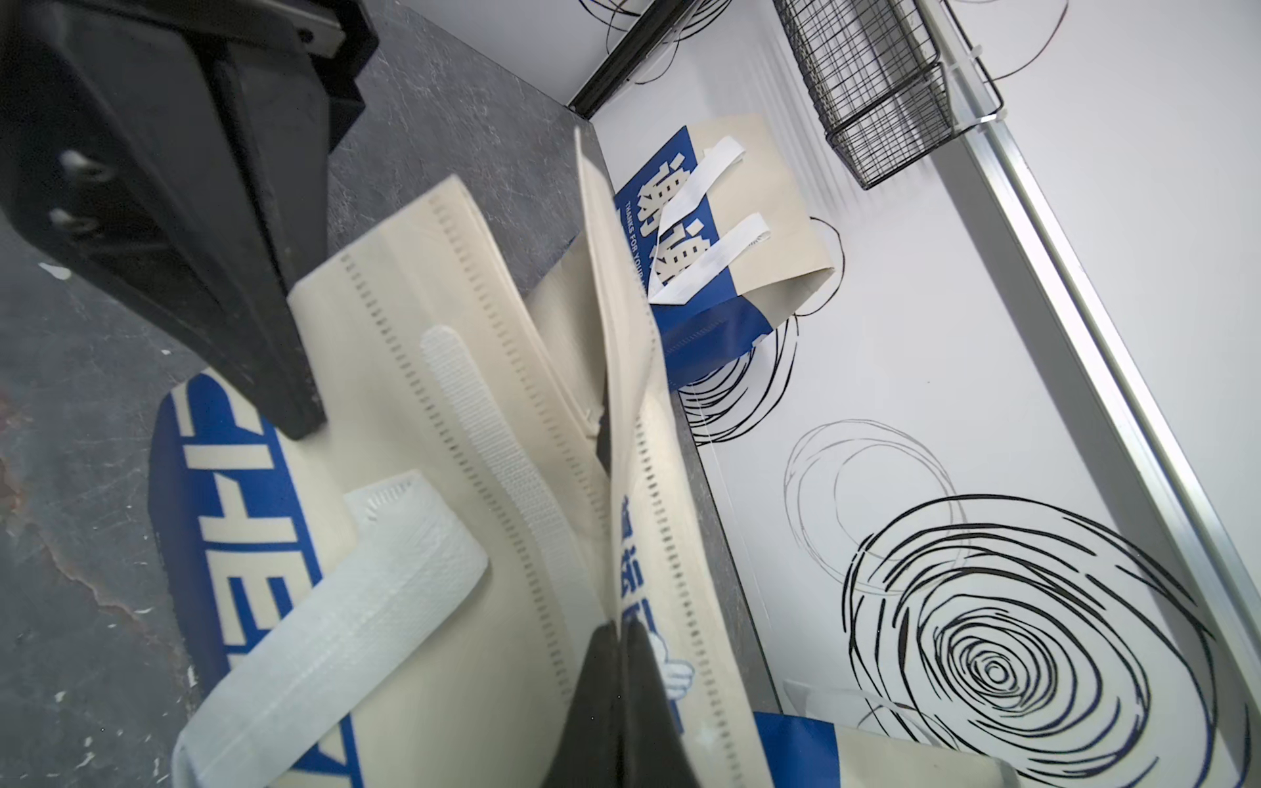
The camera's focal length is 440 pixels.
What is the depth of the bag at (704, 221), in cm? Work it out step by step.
Real size ≈ 21.5 cm
Edges: (668, 141), (757, 339)
Size in the image = √((757 − 668)² + (339 − 141)²) = 217 px
Depth = focal length × real size / size in the image = 440 × 21.5 / 217 = 43.6 cm
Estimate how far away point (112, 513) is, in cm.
21.7
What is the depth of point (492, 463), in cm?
9.5
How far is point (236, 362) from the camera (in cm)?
10.8
